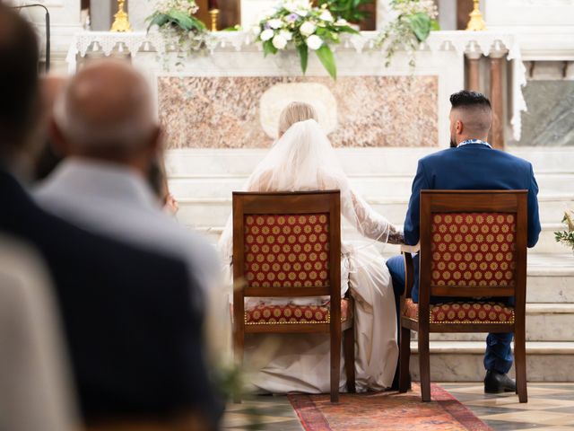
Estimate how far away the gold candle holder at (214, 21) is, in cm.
1694.0
